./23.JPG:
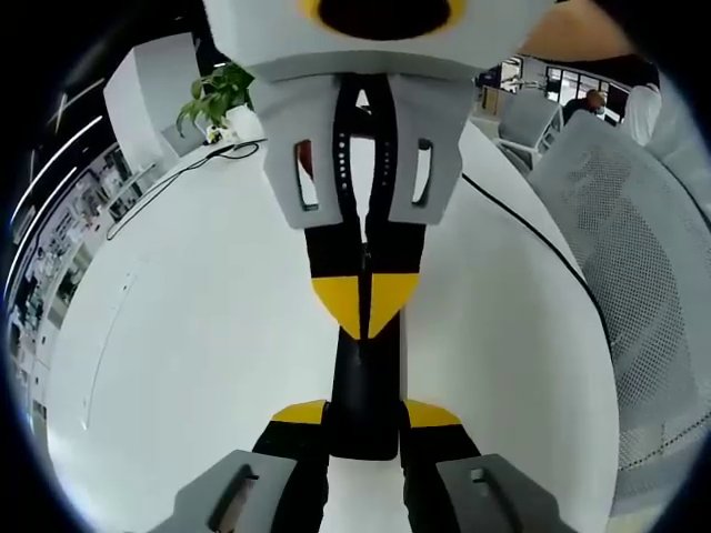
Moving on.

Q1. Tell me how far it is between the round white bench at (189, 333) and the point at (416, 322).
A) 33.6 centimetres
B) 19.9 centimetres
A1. B) 19.9 centimetres

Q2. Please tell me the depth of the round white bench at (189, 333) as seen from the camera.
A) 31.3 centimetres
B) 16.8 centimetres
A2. B) 16.8 centimetres

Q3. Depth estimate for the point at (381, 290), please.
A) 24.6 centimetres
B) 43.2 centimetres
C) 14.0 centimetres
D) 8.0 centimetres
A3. C) 14.0 centimetres

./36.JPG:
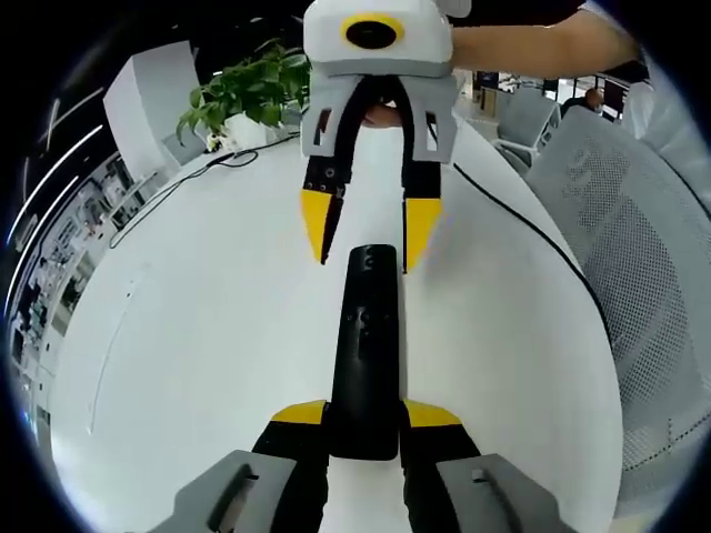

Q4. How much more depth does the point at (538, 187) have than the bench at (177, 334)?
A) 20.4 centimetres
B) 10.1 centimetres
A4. A) 20.4 centimetres

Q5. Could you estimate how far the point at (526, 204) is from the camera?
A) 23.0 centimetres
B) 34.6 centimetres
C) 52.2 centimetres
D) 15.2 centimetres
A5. A) 23.0 centimetres

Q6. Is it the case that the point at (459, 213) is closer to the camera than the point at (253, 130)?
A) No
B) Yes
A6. B) Yes

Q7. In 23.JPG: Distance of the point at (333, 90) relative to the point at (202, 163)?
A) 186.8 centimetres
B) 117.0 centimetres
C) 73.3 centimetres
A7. C) 73.3 centimetres

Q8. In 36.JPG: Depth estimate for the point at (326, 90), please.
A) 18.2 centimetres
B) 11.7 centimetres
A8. B) 11.7 centimetres

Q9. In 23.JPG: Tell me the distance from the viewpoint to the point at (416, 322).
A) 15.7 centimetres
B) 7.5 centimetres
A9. A) 15.7 centimetres

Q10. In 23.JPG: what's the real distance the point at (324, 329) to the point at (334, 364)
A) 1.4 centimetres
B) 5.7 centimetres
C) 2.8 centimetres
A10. C) 2.8 centimetres

